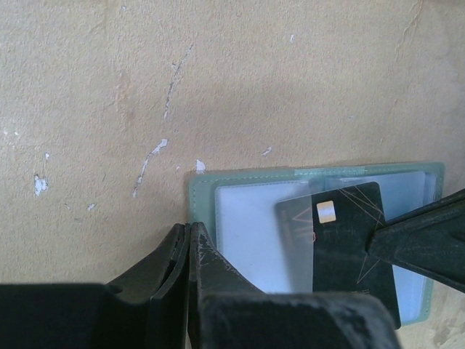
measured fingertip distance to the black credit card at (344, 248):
8.3 cm
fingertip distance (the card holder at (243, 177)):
3.8 cm
